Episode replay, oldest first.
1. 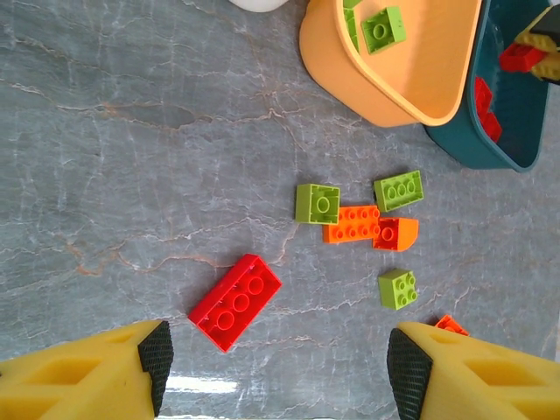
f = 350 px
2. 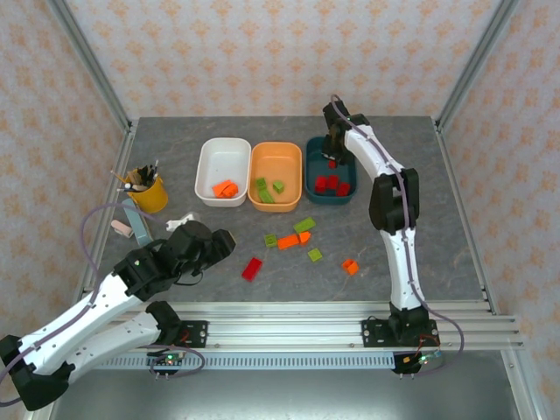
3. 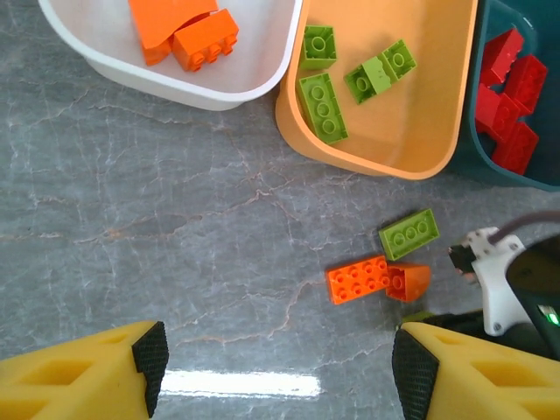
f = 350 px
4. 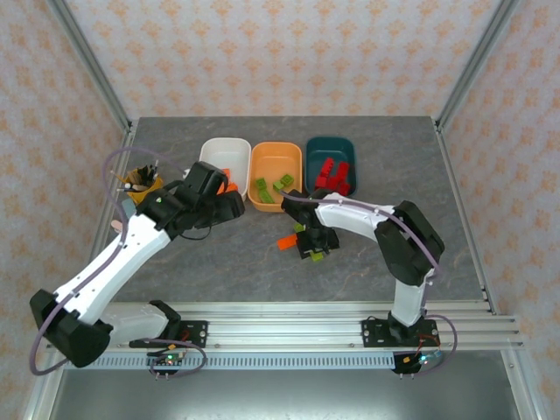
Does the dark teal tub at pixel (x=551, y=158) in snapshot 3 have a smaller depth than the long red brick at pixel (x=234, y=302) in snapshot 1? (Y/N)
N
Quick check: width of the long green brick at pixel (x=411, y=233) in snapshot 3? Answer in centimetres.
3.6
